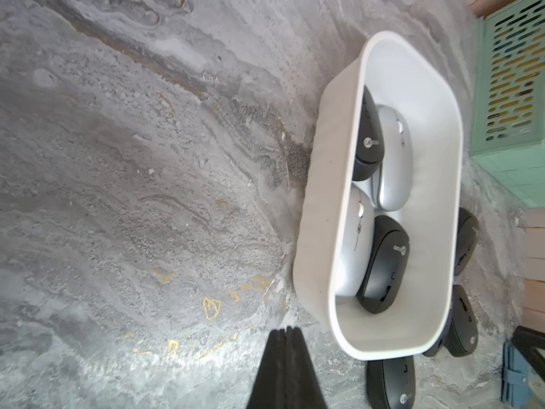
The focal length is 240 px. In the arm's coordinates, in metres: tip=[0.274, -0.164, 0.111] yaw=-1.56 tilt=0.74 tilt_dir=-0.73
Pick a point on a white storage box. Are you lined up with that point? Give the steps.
White storage box: pixel (400, 332)
Where the gripper would land if lowered straight down: (216, 280)
Offset right in the picture: about 0.157 m
Offset up in the picture: about -0.056 m
Picture right, in the arm's axes = (cos(yaw), sin(yaw)) = (cos(-1.56), sin(-1.56)) = (0.011, -1.000)
Picture up, in the arm's axes = (-sin(yaw), cos(yaw)) = (1.000, 0.011)
Move = offset right * picture right + offset up * picture up = 0.157 * (0.011, -1.000) + (-0.056) * (1.000, 0.011) = (-0.054, -0.158) m
Goal = tip + move = (0.274, -0.164) + (-0.054, -0.158) = (0.220, -0.322) m
Length of the move = sqrt((-0.054)^2 + (-0.158)^2) = 0.167 m
Lined up (within 0.02 m)? 0.167 >= 0.02, so no
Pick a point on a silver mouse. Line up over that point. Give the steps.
Silver mouse: pixel (393, 177)
Where the gripper would land if lowered straight down: (216, 280)
Offset right in the picture: about 0.177 m
Offset up in the picture: about 0.083 m
Picture right, in the arm's axes = (cos(yaw), sin(yaw)) = (cos(-1.56), sin(-1.56)) = (0.011, -1.000)
Picture up, in the arm's axes = (-sin(yaw), cos(yaw)) = (1.000, 0.011)
Move = offset right * picture right + offset up * picture up = 0.177 * (0.011, -1.000) + 0.083 * (1.000, 0.011) = (0.085, -0.176) m
Goal = tip + move = (0.274, -0.164) + (0.085, -0.176) = (0.359, -0.340) m
Length of the move = sqrt(0.085^2 + (-0.176)^2) = 0.195 m
Already lined up (within 0.02 m)? 0.195 >= 0.02, so no
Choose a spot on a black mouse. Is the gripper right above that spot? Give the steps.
Black mouse: pixel (390, 251)
Where the gripper would land if lowered straight down: (216, 280)
Offset right in the picture: about 0.164 m
Offset up in the picture: about 0.012 m
Picture right, in the arm's axes = (cos(yaw), sin(yaw)) = (cos(-1.56), sin(-1.56)) = (0.011, -1.000)
Picture up, in the arm's axes = (-sin(yaw), cos(yaw)) = (1.000, 0.011)
Move = offset right * picture right + offset up * picture up = 0.164 * (0.011, -1.000) + 0.012 * (1.000, 0.011) = (0.014, -0.164) m
Goal = tip + move = (0.274, -0.164) + (0.014, -0.164) = (0.288, -0.328) m
Length of the move = sqrt(0.014^2 + (-0.164)^2) = 0.165 m
Lined up (within 0.02 m)? 0.165 >= 0.02, so no
